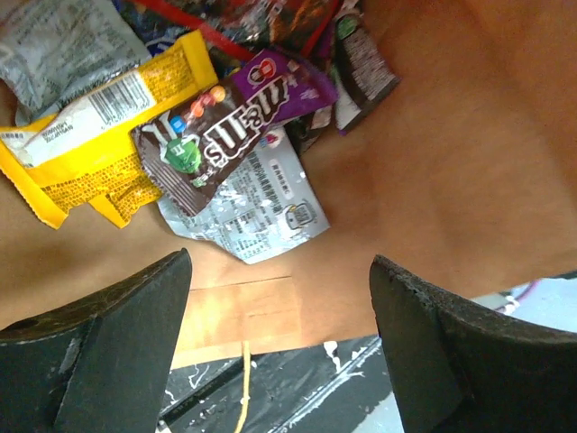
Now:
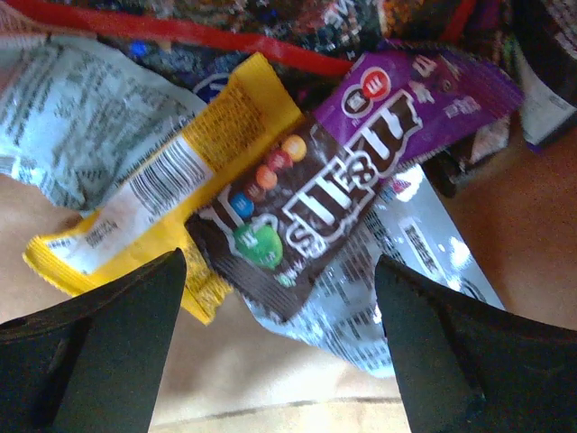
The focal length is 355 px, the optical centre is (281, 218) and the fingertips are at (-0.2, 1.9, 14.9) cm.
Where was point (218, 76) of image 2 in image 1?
[165, 39]
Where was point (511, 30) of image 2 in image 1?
[334, 61]
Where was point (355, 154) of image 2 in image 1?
[252, 106]
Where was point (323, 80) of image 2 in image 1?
[231, 62]
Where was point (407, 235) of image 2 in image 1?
[273, 169]
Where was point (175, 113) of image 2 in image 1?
[125, 56]
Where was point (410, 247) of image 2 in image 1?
[275, 177]
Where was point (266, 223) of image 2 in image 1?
[192, 140]
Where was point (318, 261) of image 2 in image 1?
[222, 171]
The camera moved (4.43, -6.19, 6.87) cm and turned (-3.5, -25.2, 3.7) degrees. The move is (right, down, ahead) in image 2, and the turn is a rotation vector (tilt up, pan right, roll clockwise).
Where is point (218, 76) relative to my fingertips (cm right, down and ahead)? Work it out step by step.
In image 1: (165, 39)
Lens distortion: small
Without the rotation = (165, 39) rotated by (3.5, 25.2, -3.7) degrees = (312, 23)
Parallax in x = 312 - 218 = 94 px
Pixels from centre = 312 - 281 = 31 px
Depth = (focal length × move right - pixels from centre × move ahead) / parallax = (355 × 4.43 - 31 × 6.87) / 94 = (1572.65 - 212.97) / 94 = 1359.68 / 94 = 14.5 cm
Right of the camera = (x - centre x) × depth / focal length = (218 - 281) × 14.5 / 355 = -2.6 cm
Down from the camera = (y - centre y) × depth / focal length = (76 - 218) × 14.5 / 355 = -5.8 cm
From the fingertips = (right, down, depth) - fingertips = (-2.6, -5.8, 14.5) - (-0.2, 1.9, 14.9) = (-2.4, -7.7, -0.4) cm
If I closed now, would that point be between the fingertips? no
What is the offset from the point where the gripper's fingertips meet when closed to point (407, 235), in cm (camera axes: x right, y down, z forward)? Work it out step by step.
In image 1: (273, 169)
Lens distortion: small
Without the rotation = (273, 169) rotated by (3.5, 25.2, -3.7) degrees = (435, 136)
Parallax in y = 136 - 235 = -99 px
Pixels from centre = 136 - 218 = -82 px
Depth = (focal length × move down - pixels from centre × move ahead) / parallax = (355 × (-6.19) - (-82) × 6.87) / (-99) = (-2197.45 - (-563.34)) / (-99) = -1634.11 / (-99) = 16.5 cm
Right of the camera = (x - centre x) × depth / focal length = (407 - 281) × 16.5 / 355 = 5.9 cm
Down from the camera = (y - centre y) × depth / focal length = (235 - 218) × 16.5 / 355 = 0.8 cm
From the fingertips = (right, down, depth) - fingertips = (5.9, 0.8, 16.5) - (-0.2, 1.9, 14.9) = (6.1, -1.1, 1.6) cm
If I closed now, would that point be between the fingertips? no
